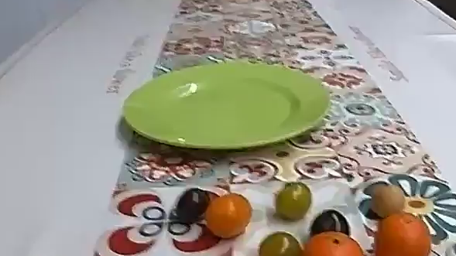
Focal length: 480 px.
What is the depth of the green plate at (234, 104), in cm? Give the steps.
Actual span ≈ 21.7 cm
Edge pixels: (124, 117), (327, 94)
Apparent span = √((327 - 124)² + (117 - 94)²) = 204 px
Depth = focal length × actual span / apparent span = 480 × 21.7 / 204 = 51.1 cm
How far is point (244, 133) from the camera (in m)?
0.46
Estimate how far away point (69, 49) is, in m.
0.80
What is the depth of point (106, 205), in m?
0.39
